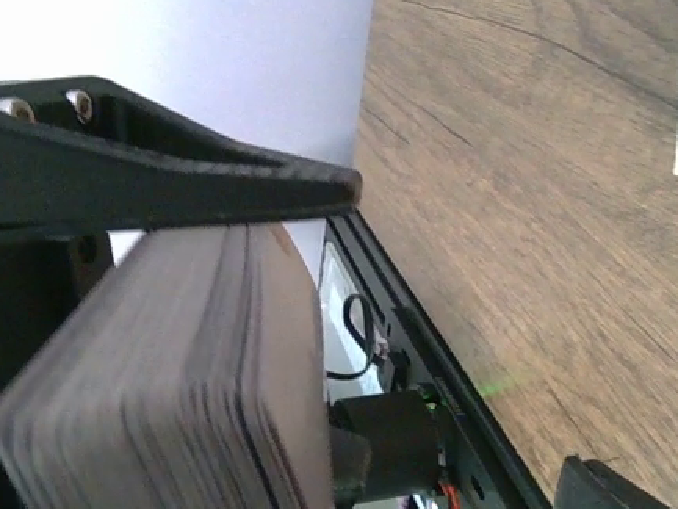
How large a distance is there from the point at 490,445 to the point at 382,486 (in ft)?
0.22

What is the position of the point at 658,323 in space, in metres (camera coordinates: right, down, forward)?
(0.114, 0.024, 0.213)

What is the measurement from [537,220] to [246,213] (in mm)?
206

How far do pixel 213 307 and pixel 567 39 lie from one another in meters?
0.24

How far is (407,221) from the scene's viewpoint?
16.88 inches

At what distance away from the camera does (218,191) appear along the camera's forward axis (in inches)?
4.14

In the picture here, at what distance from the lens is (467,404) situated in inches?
13.74

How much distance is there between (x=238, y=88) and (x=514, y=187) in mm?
319

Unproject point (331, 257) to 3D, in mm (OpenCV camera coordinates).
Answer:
(-8, 3, 623)

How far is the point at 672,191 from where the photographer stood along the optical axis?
0.673ft

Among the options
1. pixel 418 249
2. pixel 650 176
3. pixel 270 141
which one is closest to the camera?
pixel 650 176

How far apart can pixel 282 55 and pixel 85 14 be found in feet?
0.52

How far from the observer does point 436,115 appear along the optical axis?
38.0 centimetres

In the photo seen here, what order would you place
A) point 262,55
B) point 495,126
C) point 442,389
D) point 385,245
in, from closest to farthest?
point 495,126
point 442,389
point 385,245
point 262,55

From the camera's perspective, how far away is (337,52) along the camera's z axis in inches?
21.44

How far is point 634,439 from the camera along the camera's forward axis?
22.6cm

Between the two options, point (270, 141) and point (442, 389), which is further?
point (270, 141)

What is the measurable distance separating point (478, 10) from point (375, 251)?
218 millimetres

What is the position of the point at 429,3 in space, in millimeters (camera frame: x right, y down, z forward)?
(56, -155, 381)

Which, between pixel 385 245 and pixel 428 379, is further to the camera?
pixel 385 245

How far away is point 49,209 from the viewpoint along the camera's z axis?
10.1 cm

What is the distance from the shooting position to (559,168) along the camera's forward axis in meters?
0.26

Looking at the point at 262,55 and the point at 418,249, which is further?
the point at 262,55
